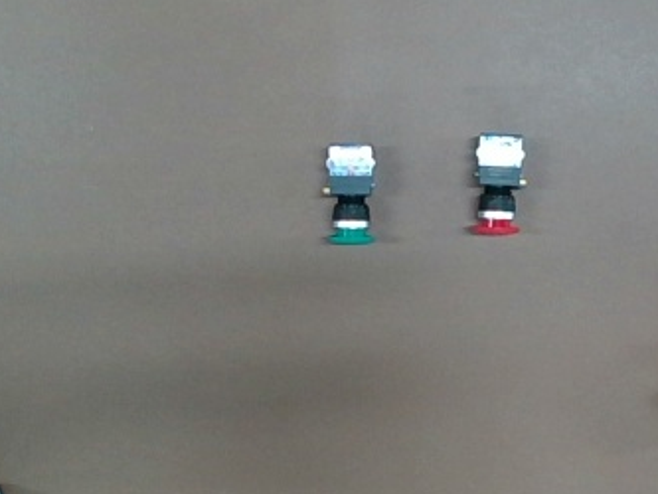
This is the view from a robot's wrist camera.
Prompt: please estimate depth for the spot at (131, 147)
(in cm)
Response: approx. 64.6 centimetres

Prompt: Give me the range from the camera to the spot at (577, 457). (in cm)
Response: approx. 62.4 centimetres

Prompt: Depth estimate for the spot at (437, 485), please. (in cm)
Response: approx. 64.7 centimetres

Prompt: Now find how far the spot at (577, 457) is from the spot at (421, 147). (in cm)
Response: approx. 29.3 centimetres

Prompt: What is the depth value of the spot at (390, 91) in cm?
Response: approx. 60.6 centimetres

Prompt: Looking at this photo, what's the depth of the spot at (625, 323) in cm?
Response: approx. 60.2 centimetres

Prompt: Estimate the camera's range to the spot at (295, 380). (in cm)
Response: approx. 65.3 centimetres

